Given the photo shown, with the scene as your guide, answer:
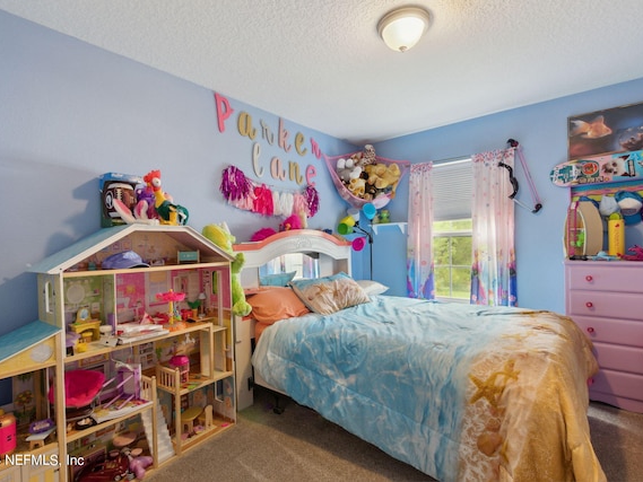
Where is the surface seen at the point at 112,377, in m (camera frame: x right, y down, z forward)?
(-1.26, 0.82, 1.98)

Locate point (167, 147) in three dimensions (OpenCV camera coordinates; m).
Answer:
(-1.08, -0.66, 2.31)

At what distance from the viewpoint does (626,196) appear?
2.65 m

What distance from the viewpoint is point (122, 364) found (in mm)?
1922

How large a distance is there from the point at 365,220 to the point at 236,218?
1.92 m

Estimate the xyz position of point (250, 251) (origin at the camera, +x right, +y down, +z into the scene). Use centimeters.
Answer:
(-57, 8, 263)

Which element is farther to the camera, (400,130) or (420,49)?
(400,130)

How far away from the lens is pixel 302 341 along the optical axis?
216 centimetres

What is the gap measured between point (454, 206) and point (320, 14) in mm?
2415

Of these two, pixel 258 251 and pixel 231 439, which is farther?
pixel 258 251

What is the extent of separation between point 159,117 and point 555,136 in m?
3.31

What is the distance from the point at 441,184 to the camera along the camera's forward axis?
362cm

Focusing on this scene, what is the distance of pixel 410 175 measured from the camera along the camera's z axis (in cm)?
379

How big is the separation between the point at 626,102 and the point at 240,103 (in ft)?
10.4

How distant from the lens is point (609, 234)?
2.67 m

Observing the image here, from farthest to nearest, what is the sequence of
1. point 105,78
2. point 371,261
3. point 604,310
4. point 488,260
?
point 371,261 → point 488,260 → point 604,310 → point 105,78

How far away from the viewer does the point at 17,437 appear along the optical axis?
61.1 inches

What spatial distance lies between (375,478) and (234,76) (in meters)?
2.68

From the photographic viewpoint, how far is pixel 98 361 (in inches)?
76.1

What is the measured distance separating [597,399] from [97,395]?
3.43 metres

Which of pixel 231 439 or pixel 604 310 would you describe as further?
pixel 604 310

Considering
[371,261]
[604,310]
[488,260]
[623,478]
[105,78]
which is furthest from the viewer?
[371,261]

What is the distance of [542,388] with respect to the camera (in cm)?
133
